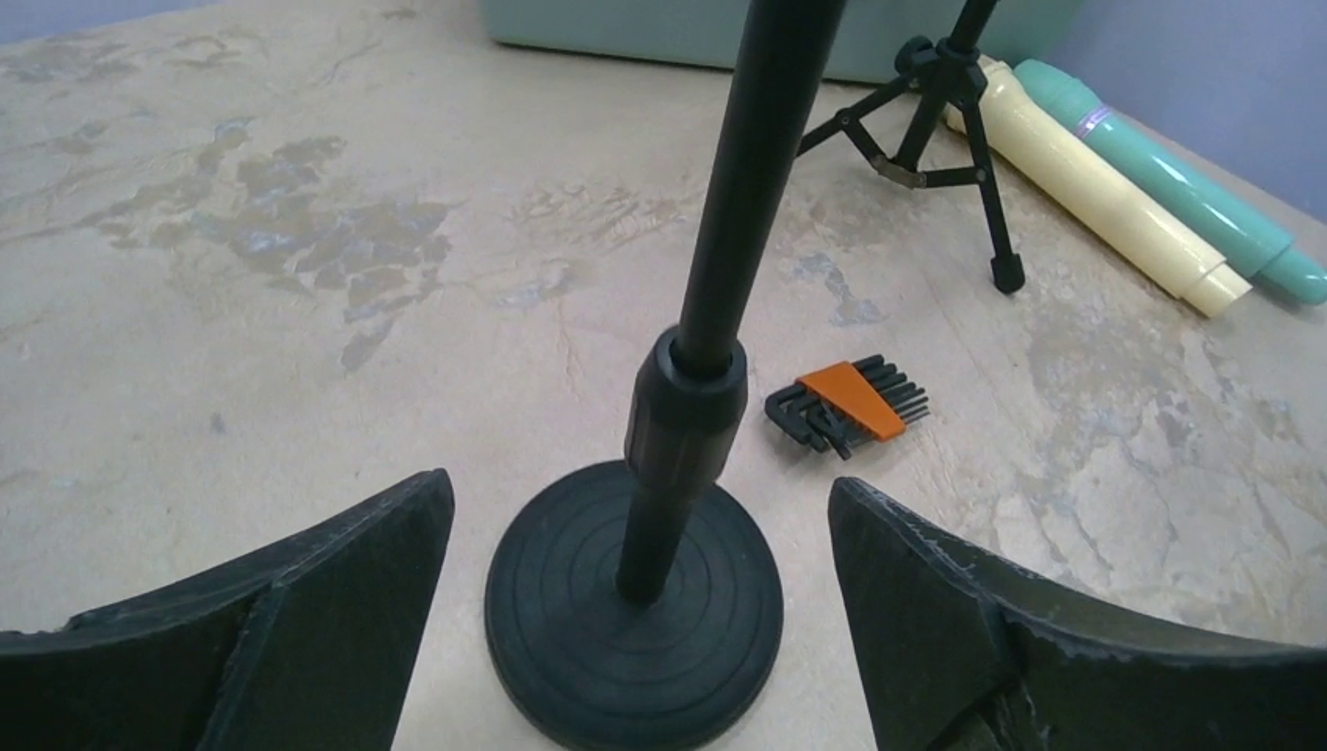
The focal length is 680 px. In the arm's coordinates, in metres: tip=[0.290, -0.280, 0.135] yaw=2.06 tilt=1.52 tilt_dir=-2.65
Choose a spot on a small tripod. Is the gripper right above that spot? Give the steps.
Small tripod: at (938, 66)
Where the gripper would land: (619, 645)
Error right in the image ≈ 0.149 m
Error up in the image ≈ 0.275 m
Image right, in the arm's axes = (cos(yaw), sin(yaw)) = (cos(2.06), sin(2.06)) = (-0.470, 0.883)
Image up, in the arm's axes = (-sin(yaw), cos(yaw)) = (-0.883, -0.470)
Move = error right · image right + error up · image up = 0.149 · (-0.470, 0.883) + 0.275 · (-0.883, -0.470) = (-0.313, 0.002) m
Goal = tip + move = (0.290, -0.280) + (-0.313, 0.002) = (-0.023, -0.278) m
Distance to move = √((-0.313)² + 0.002²) = 0.313 m
Lined up (within 0.02 m)? 0.313 ≥ 0.02, so no
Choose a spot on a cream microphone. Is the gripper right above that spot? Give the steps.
Cream microphone: at (1052, 157)
Where the gripper would land: (619, 645)
Error right in the image ≈ 0.257 m
Error up in the image ≈ 0.305 m
Image right, in the arm's axes = (cos(yaw), sin(yaw)) = (cos(2.06), sin(2.06)) = (-0.470, 0.883)
Image up, in the arm's axes = (-sin(yaw), cos(yaw)) = (-0.883, -0.470)
Move = error right · image right + error up · image up = 0.257 · (-0.470, 0.883) + 0.305 · (-0.883, -0.470) = (-0.390, 0.084) m
Goal = tip + move = (0.290, -0.280) + (-0.390, 0.084) = (-0.100, -0.196) m
Distance to move = √((-0.390)² + 0.084²) = 0.399 m
Lined up (within 0.02 m)? 0.399 ≥ 0.02, so no
